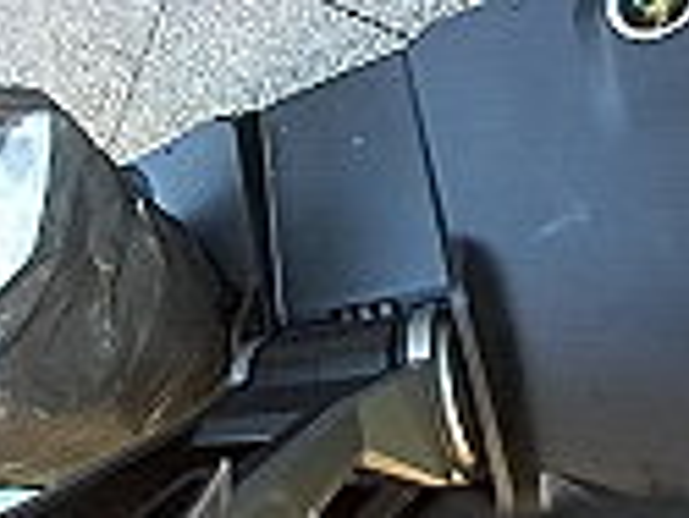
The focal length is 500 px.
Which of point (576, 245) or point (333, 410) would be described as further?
point (576, 245)

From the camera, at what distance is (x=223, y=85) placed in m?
0.83

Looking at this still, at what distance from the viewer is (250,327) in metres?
0.47

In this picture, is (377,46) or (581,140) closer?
(581,140)

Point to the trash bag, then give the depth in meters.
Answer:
(118, 333), 0.340 meters

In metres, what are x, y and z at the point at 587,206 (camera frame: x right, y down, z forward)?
(0.180, -0.039, 0.381)

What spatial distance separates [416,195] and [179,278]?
21.6 centimetres

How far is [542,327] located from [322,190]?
239 millimetres

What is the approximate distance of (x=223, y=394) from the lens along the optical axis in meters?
0.34

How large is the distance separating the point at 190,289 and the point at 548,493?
0.35 metres

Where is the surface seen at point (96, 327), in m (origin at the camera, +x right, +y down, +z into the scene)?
(-0.168, 0.047, 0.330)

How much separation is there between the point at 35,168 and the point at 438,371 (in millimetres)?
300

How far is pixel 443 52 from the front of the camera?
1.392 feet

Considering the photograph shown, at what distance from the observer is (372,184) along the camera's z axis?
471mm

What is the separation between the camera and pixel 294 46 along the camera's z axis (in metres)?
0.77

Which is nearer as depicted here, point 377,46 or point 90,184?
point 90,184

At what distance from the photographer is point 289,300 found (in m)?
0.51

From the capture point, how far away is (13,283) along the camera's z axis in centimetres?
29.6
